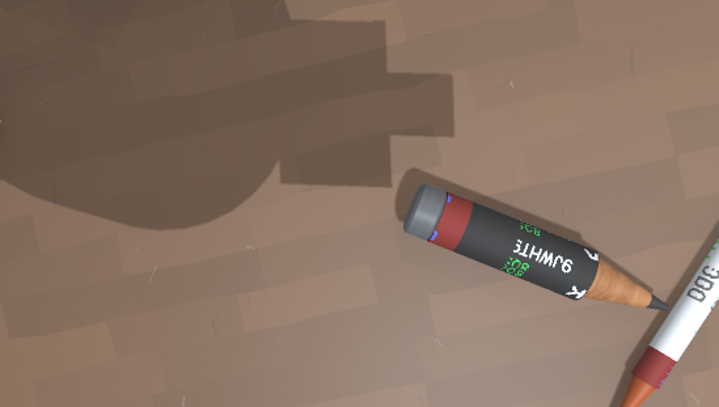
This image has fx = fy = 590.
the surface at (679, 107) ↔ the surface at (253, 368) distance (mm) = 173
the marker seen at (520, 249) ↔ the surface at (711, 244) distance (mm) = 71
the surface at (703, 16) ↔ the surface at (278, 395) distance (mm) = 196
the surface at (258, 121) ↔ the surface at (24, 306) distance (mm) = 111
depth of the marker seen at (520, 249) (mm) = 190
